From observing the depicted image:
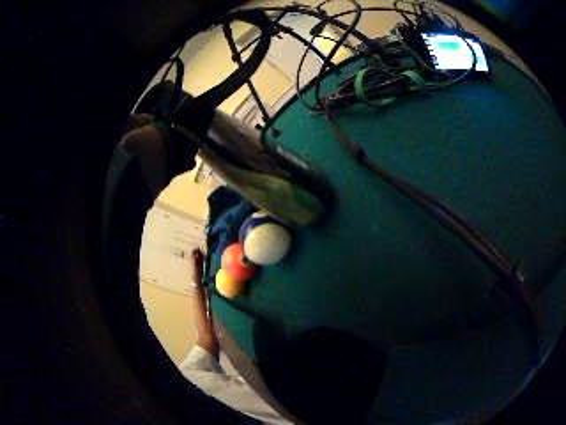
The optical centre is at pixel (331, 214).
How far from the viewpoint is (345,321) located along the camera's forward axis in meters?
0.086

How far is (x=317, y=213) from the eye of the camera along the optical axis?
0.121 meters

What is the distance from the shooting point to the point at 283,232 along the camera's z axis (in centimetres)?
14.0

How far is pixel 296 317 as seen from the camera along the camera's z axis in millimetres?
112

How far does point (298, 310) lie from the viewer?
11.5 centimetres

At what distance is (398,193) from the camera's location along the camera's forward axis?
0.104 meters

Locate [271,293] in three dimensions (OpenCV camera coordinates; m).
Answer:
(-0.073, 0.096, 0.150)

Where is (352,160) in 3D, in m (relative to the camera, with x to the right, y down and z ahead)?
(0.023, -0.059, 0.152)

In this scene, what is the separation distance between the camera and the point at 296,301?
12.1 centimetres

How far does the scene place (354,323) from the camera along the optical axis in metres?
0.082

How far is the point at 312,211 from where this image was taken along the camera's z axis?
0.117 m
